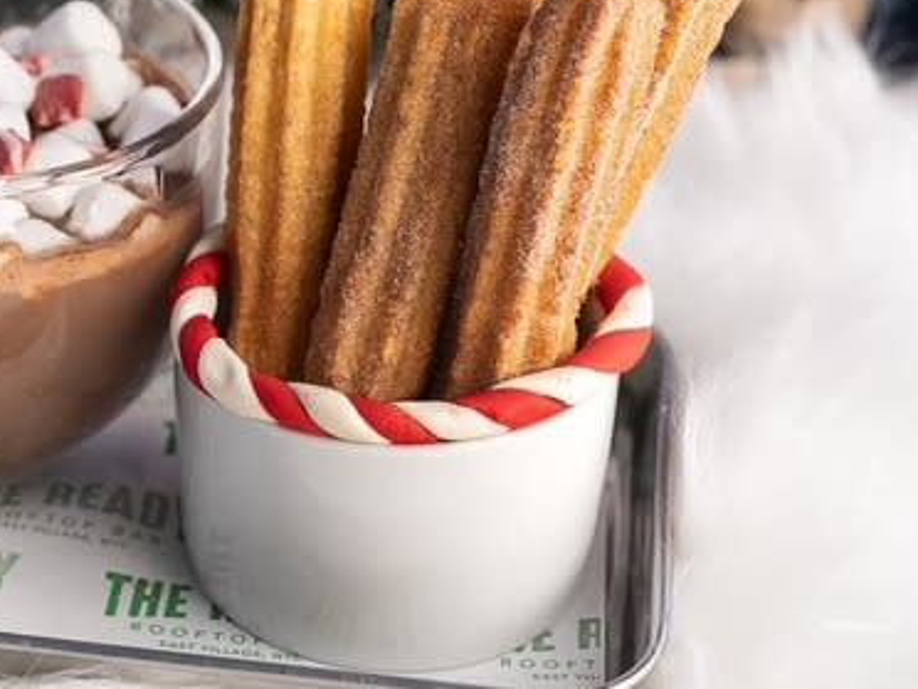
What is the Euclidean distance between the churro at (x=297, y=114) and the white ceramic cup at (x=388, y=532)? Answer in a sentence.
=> Taking depth into account, the churro at (x=297, y=114) and the white ceramic cup at (x=388, y=532) are 8.6 cm apart.
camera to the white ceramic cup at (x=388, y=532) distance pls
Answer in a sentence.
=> Relative to the camera, the white ceramic cup at (x=388, y=532) sits at a depth of 59.4 cm.
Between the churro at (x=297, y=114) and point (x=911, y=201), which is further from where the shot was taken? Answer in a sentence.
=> Between point (x=911, y=201) and the churro at (x=297, y=114), the object deeper in the scene is point (x=911, y=201).
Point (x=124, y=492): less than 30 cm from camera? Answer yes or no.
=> no
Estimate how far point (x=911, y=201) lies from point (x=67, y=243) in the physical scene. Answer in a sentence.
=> As the crow flies, point (x=67, y=243) to point (x=911, y=201) is 24.0 cm.
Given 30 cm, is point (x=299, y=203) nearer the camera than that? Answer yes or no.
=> no
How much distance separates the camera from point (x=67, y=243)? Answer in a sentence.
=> The z-distance from the camera to point (x=67, y=243) is 61.5 cm.
